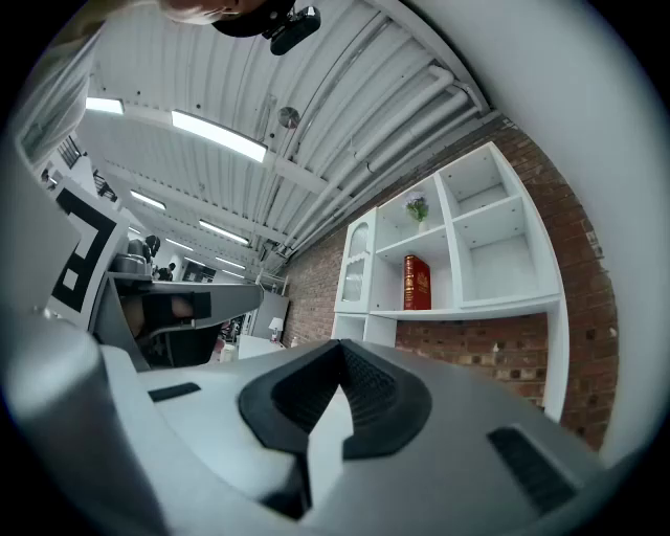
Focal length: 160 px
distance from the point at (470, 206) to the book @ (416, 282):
49.4 centimeters
